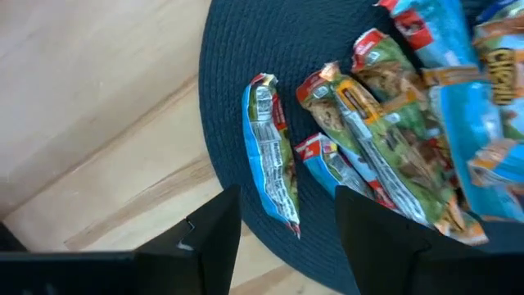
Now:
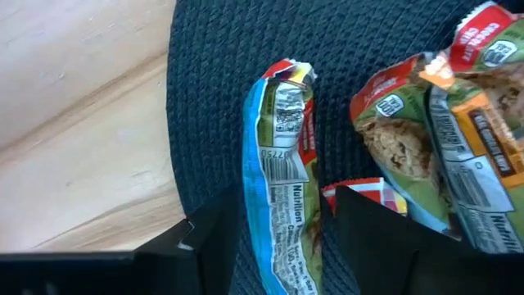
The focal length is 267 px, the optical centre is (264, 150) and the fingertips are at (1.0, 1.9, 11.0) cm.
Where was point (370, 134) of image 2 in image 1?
[311, 109]
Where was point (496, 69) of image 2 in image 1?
[371, 67]
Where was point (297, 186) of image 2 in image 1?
[275, 143]
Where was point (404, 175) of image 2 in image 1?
[332, 130]
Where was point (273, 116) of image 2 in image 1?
[256, 104]
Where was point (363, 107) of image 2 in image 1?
[306, 95]
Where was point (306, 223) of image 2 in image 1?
[284, 165]
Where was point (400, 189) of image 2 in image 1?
[333, 139]
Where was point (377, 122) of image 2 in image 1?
[313, 102]
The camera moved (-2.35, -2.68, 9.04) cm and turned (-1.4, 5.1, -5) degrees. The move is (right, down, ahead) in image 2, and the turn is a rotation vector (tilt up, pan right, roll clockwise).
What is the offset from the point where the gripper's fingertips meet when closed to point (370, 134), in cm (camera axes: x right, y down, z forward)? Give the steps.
Match in image 1: (311, 109)
Lens distortion: small
With the camera's turn undone = (311, 109) rotated by (1.4, -5.1, 5) degrees = (291, 106)
Disparity in x = 291 - 370 = -79 px
Pixels from centre = 291 - 264 = 27 px
Depth = (focal length * move right - pixels from centre * move ahead) / disparity = (267 * (-2.35) - 27 * 9.04) / (-79) = (-627.45 - 244.08) / (-79) = -871.53 / (-79) = 11.0 cm
Right of the camera = (x - centre x) * depth / focal length = (370 - 264) * 11.0 / 267 = 4.4 cm
Down from the camera = (y - centre y) * depth / focal length = (134 - 150) * 11.0 / 267 = -0.7 cm
Offset = (right, down, depth) - fingertips = (4.4, -0.7, 11.0) - (1.0, 1.9, 11.0) = (3.4, -2.6, 0.0) cm
Between the fingers? no
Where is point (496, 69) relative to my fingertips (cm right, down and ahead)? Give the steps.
Match in image 1: (371, 67)
Lens distortion: small
With the camera's turn undone = (371, 67) rotated by (1.4, -5.1, 5) degrees = (352, 71)
Disparity in x = 352 - 496 = -144 px
Pixels from centre = 352 - 264 = 88 px
Depth = (focal length * move right - pixels from centre * move ahead) / disparity = (267 * (-2.35) - 88 * 9.04) / (-144) = (-627.45 - 795.52) / (-144) = -1422.97 / (-144) = 9.9 cm
Right of the camera = (x - centre x) * depth / focal length = (496 - 264) * 9.9 / 267 = 8.6 cm
Down from the camera = (y - centre y) * depth / focal length = (69 - 150) * 9.9 / 267 = -3.0 cm
Offset = (right, down, depth) - fingertips = (8.6, -3.0, 9.9) - (1.0, 1.9, 11.0) = (7.6, -4.9, -1.1) cm
Between the fingers? no
